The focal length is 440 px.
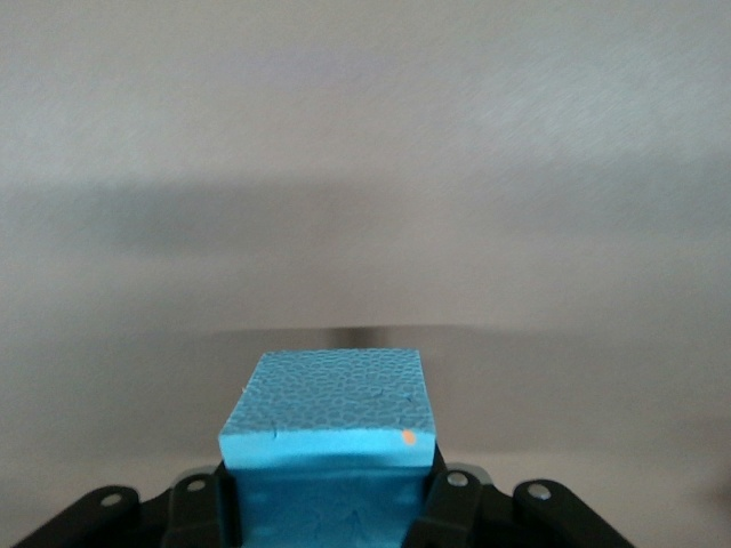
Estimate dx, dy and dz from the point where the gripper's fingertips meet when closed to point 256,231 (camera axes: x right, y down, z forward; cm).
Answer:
(-3.9, -8.0, 3.3)

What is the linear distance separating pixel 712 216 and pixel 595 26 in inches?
3.72

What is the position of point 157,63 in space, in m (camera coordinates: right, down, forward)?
(-0.088, -0.088, 0.181)

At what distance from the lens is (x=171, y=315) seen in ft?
0.684

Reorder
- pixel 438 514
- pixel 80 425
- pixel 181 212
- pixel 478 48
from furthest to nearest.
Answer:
pixel 80 425 → pixel 181 212 → pixel 478 48 → pixel 438 514

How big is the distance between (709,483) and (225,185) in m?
0.276

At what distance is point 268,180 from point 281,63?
4.8 cm

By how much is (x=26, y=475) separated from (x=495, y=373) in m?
0.251

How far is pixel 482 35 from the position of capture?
17.4cm

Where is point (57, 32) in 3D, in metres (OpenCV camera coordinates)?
(-0.127, -0.100, 0.180)

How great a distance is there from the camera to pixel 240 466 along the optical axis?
12.0 centimetres

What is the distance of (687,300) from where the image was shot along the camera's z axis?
0.198 metres

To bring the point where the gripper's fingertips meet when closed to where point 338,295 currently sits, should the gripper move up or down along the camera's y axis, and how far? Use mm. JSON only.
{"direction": "up", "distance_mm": 51}

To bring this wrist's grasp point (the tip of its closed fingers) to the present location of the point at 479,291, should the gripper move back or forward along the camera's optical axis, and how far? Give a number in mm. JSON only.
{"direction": "forward", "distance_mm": 37}

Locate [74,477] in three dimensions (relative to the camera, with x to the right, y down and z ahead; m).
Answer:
(-0.156, 0.108, 0.233)

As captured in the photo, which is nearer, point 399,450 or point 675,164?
point 399,450

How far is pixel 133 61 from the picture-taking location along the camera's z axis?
182 millimetres

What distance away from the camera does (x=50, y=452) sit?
0.755ft

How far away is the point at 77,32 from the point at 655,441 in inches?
12.59

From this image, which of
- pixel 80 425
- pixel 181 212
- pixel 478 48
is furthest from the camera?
pixel 80 425

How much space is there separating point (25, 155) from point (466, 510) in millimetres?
224

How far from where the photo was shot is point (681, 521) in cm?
22.6

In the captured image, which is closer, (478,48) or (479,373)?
(478,48)

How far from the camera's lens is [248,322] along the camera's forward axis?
0.682ft

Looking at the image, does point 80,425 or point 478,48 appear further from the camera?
point 80,425

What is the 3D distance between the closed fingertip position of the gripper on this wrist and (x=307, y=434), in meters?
0.053

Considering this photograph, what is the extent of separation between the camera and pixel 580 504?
0.336ft
